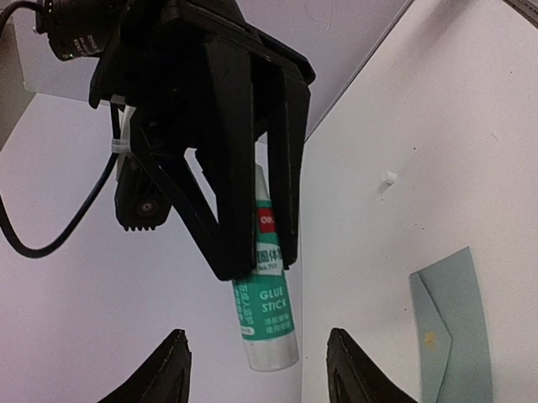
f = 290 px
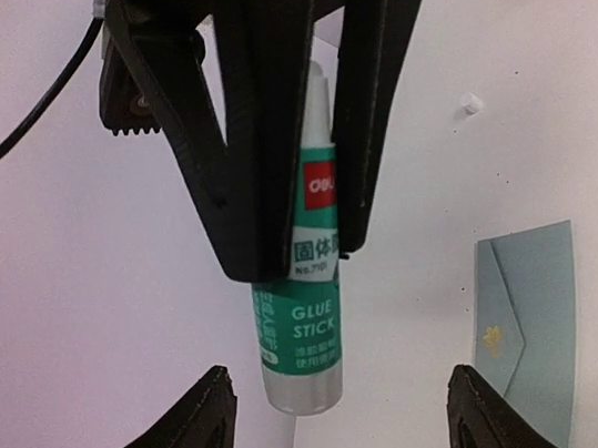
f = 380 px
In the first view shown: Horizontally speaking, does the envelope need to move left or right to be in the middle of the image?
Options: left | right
left
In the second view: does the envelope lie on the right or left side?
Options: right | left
right
